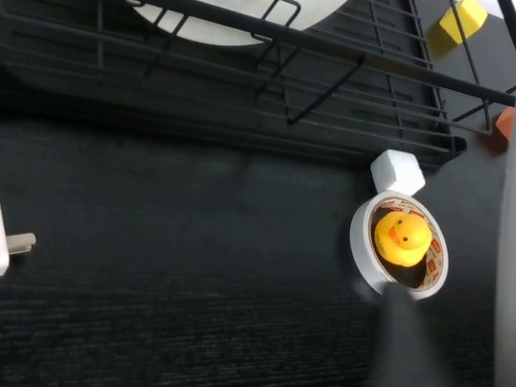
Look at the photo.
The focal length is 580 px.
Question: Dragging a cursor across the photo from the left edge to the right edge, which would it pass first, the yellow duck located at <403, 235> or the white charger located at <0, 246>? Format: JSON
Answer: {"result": "the white charger"}

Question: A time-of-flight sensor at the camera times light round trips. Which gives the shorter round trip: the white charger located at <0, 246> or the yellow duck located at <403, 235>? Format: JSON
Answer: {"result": "the white charger"}

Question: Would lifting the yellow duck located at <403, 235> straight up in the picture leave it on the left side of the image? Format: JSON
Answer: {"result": "no"}

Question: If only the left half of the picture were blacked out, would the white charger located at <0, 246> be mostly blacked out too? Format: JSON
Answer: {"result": "yes"}

